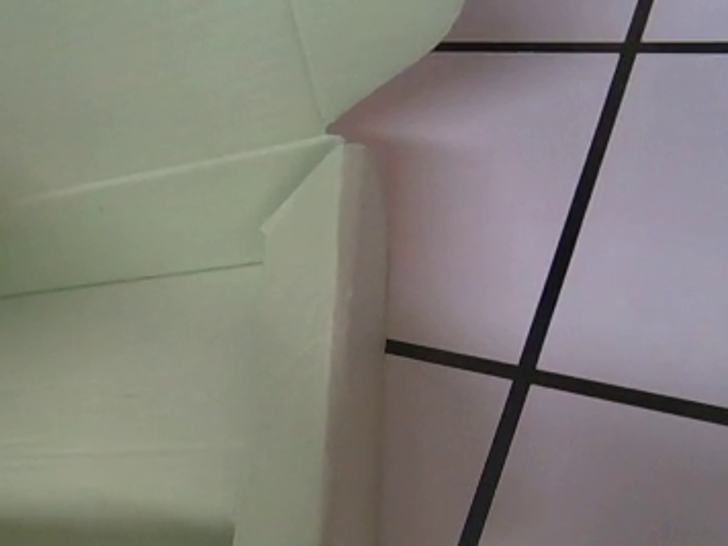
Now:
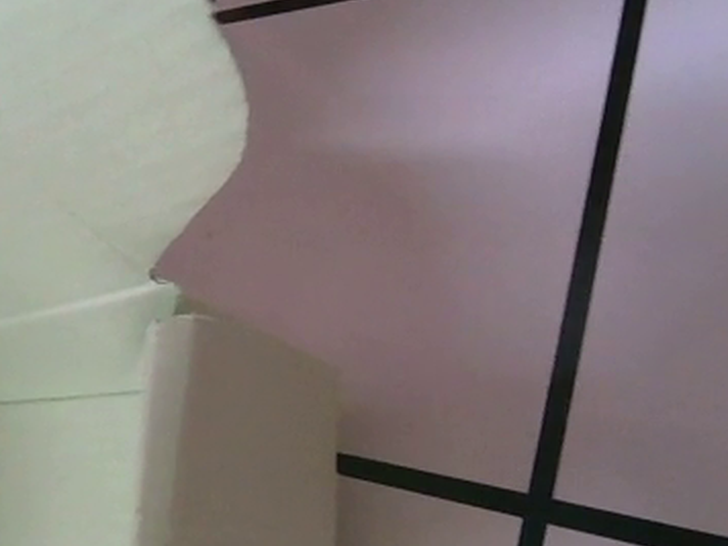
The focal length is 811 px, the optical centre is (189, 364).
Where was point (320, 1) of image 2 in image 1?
hidden
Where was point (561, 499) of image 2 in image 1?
[543, 370]
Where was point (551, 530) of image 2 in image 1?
[533, 388]
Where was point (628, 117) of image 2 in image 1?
[608, 148]
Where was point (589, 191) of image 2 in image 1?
[578, 187]
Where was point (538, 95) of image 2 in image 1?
[549, 127]
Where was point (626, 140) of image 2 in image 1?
[605, 161]
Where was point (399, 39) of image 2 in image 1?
[453, 81]
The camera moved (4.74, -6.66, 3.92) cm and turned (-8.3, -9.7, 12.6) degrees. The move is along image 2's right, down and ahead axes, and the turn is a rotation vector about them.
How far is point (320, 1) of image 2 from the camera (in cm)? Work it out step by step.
Same point in image 1: hidden, so can't triangulate
Depth ≈ 18.1 cm
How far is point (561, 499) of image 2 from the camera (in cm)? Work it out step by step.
Same point in image 1: (543, 370)
Lens distortion: small
Without the rotation = (543, 370) rotated by (8.3, 9.7, -12.6) degrees = (707, 144)
Disparity in y = 144 - 499 = -355 px
Pixels from centre = 144 - 364 = -220 px
Depth = (focal length × move down - pixels from centre × move ahead) / disparity = (811 × (-6.66) - (-220) × 3.92) / (-355) = (-5401.26 - (-862.4)) / (-355) = -4538.86 / (-355) = 12.8 cm
